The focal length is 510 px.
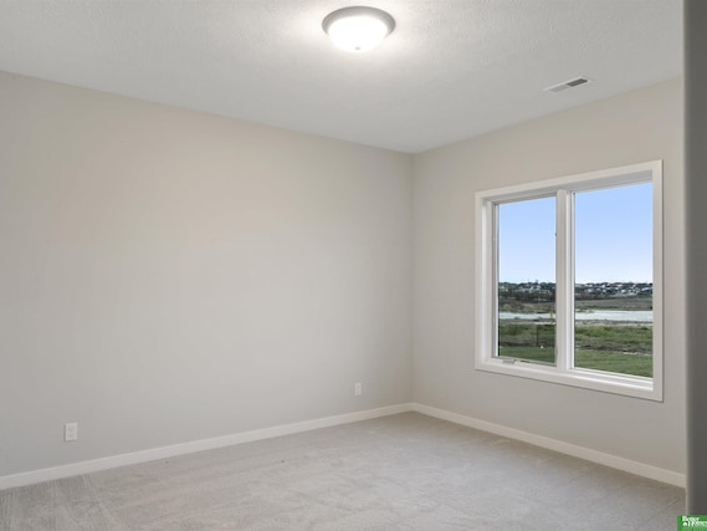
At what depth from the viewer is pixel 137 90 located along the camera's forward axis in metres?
3.59

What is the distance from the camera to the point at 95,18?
260 centimetres

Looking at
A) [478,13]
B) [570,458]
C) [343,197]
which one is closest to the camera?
[478,13]

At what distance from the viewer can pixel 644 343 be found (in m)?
3.79

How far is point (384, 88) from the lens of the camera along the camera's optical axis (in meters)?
3.62

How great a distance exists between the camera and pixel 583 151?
397 centimetres

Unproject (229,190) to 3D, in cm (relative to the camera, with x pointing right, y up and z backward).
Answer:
(-103, 62, -421)

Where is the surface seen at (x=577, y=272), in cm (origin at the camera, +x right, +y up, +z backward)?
(183, -6, -423)

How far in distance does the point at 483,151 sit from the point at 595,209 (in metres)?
1.13

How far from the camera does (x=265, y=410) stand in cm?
435

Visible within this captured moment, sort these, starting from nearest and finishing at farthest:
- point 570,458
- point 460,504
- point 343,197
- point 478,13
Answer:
point 478,13, point 460,504, point 570,458, point 343,197

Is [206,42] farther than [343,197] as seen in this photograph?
No

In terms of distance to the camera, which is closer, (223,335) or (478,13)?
(478,13)

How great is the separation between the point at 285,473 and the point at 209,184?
2.28 m

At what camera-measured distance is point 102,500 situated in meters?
3.02

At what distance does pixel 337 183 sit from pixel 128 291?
2.17 metres

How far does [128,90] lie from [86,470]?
2.67 metres

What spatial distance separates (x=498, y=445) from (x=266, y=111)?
3293 mm

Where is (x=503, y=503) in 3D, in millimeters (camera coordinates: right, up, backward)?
(903, -1428, -3093)

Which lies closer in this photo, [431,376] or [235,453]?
[235,453]

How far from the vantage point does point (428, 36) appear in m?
2.83

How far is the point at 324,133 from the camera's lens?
15.5 ft

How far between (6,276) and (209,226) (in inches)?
56.3
